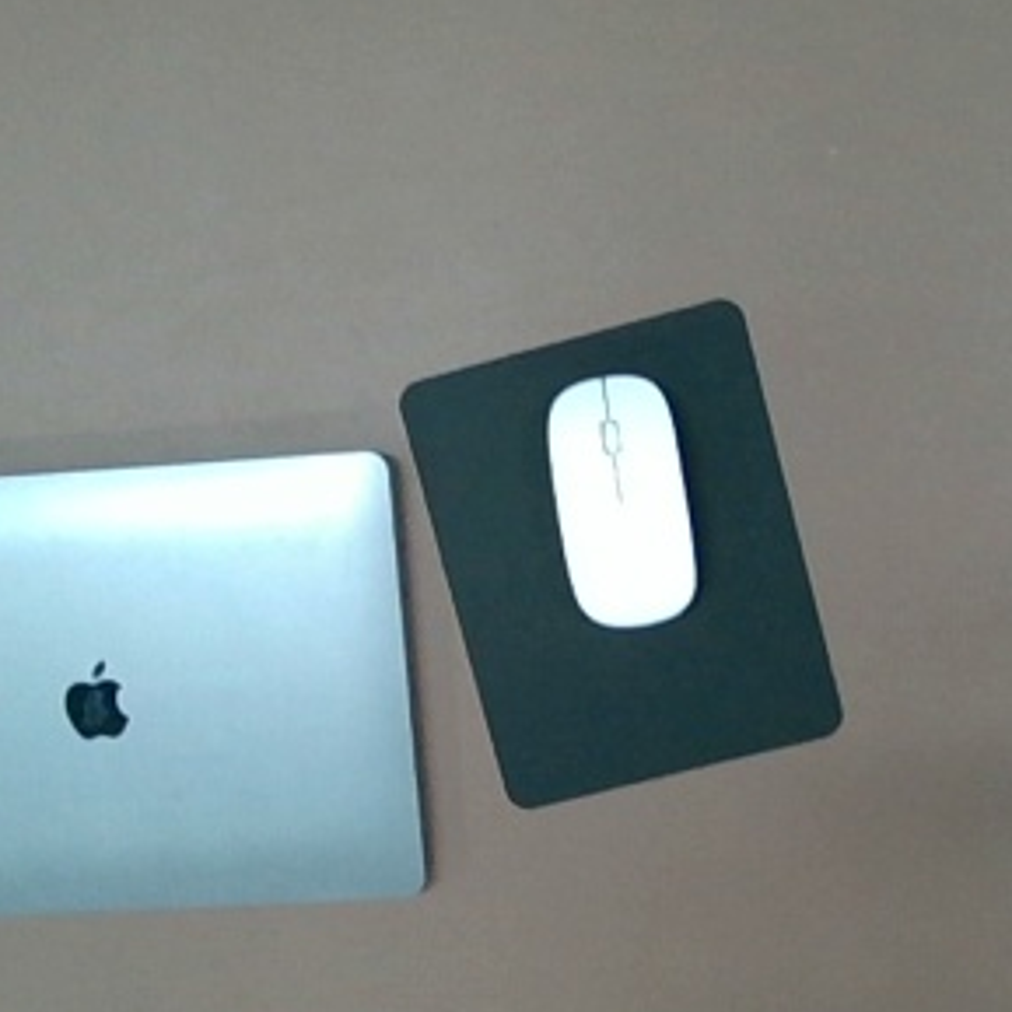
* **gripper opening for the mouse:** 0.057 m
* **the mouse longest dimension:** 0.112 m
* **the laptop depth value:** 0.643 m
